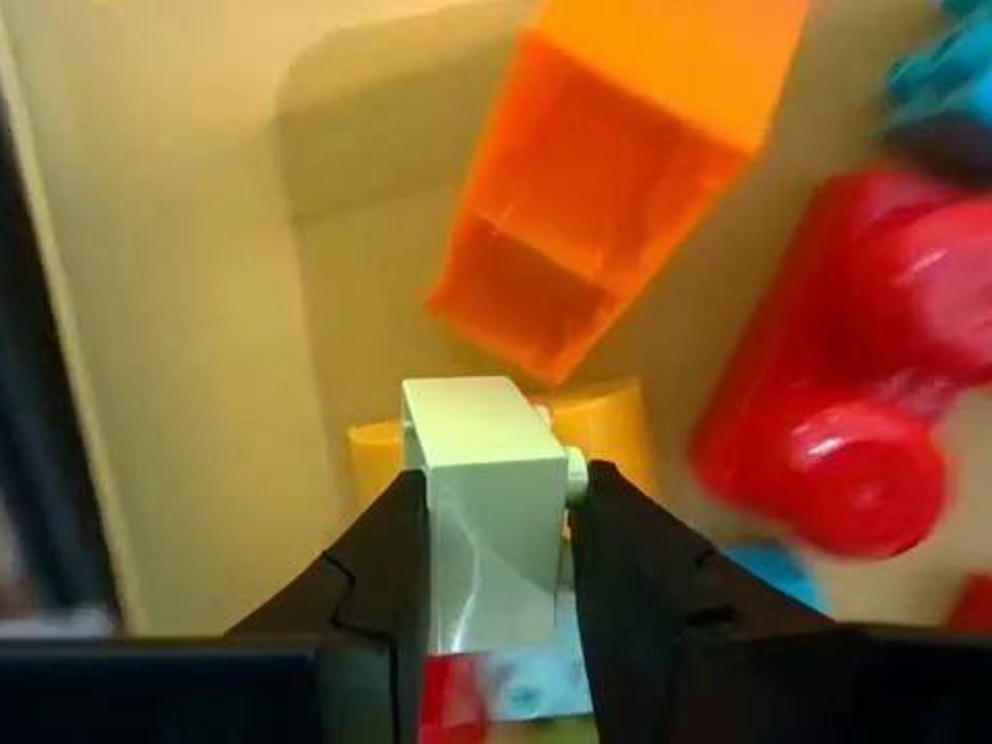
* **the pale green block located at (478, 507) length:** 4.4 cm
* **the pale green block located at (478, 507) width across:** 1.9 cm
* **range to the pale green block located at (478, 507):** 9.1 cm
